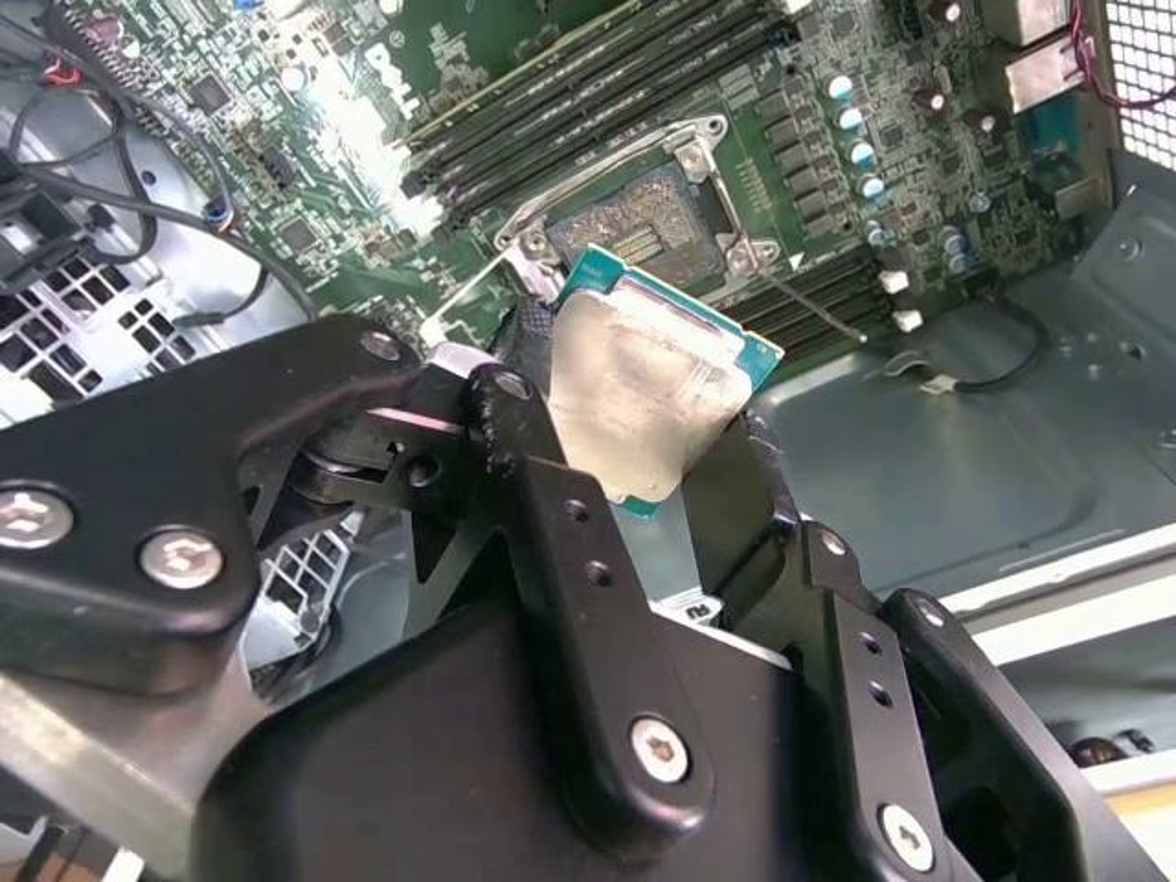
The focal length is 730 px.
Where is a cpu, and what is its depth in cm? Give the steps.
Pixel: (644, 384)
Edge pixels: (550, 340), (717, 436)
Size in pixels = sqrt((717 - 550)^2 + (436 - 340)^2) = 193 px
Physical size: about 4.0 cm
Distance = focal length * physical size / size in pixels = 730 * 4.0 / 193 = 15.1 cm
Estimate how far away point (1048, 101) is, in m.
0.26
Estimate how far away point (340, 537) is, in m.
0.38
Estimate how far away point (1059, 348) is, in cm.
26.9
